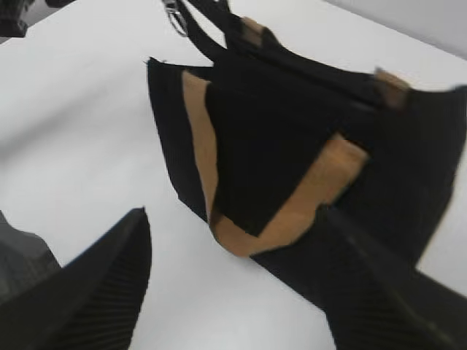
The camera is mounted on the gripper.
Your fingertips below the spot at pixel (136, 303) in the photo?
No.
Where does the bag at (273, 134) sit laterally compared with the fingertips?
To line the gripper up with the bag at (273, 134), it needs to move 3.3 centimetres to the right.
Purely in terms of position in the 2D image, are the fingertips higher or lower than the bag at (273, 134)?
The fingertips are lower in the 2D image.
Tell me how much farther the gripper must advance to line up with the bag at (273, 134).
Along where the gripper points, the separation between its tips and the bag at (273, 134) is 14.7 centimetres.
